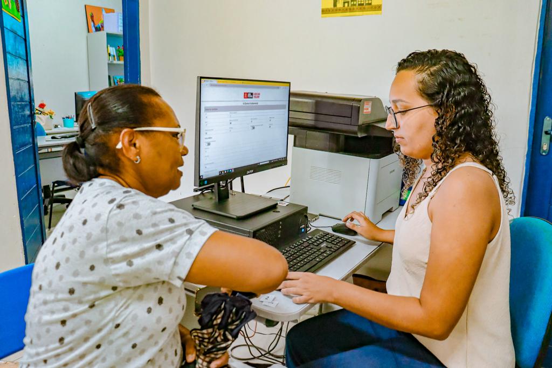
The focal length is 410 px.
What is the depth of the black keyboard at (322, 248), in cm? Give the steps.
Opposite edges: (289, 271), (345, 238)
Real size ≈ 21.8 cm
Size in pixels = √((345 - 289)² + (271 - 238)²) = 65 px
Depth = focal length · real size / size in pixels = 410 · 21.8 / 65 = 137.5 cm
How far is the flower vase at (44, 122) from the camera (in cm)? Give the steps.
Opposite edges: (37, 114), (51, 129)
Real size ≈ 20.7 cm
Size in pixels = √((51 - 37)² + (129 - 114)²) = 21 px
Depth = focal length · real size / size in pixels = 410 · 20.7 / 21 = 404.1 cm
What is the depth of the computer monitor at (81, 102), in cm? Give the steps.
Opposite edges: (96, 91), (75, 121)
Real size ≈ 38.0 cm
Size in pixels = √((96 - 75)² + (121 - 91)²) = 37 px
Depth = focal length · real size / size in pixels = 410 · 38.0 / 37 = 421.1 cm
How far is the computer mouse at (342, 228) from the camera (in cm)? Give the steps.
Opposite edges: (331, 227), (357, 233)
Real size ≈ 10.6 cm
Size in pixels = √((357 - 331)² + (233 - 227)²) = 27 px
Depth = focal length · real size / size in pixels = 410 · 10.6 / 27 = 161.0 cm
